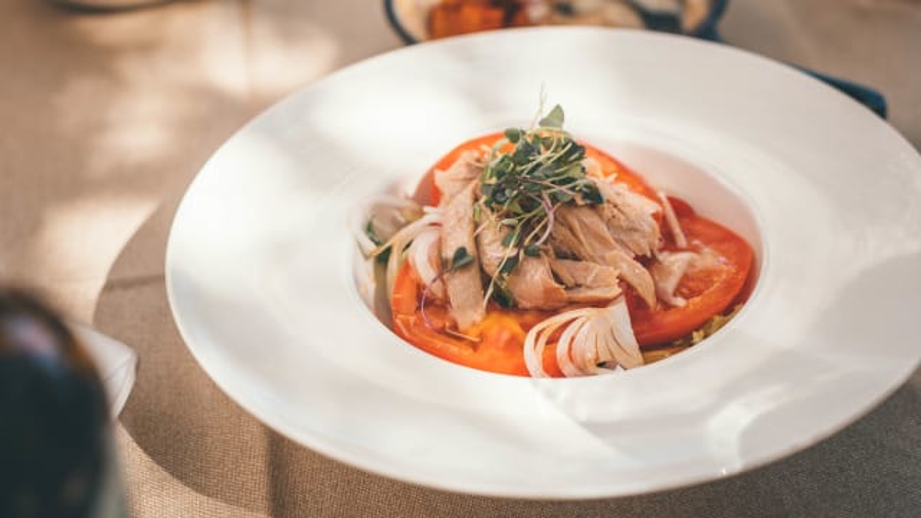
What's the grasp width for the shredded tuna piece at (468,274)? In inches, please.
0.5 inches.
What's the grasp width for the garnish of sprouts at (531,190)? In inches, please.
1.7 inches.
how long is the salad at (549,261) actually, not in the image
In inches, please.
5.5 inches.
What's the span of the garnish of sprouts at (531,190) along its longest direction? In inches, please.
2.9 inches.
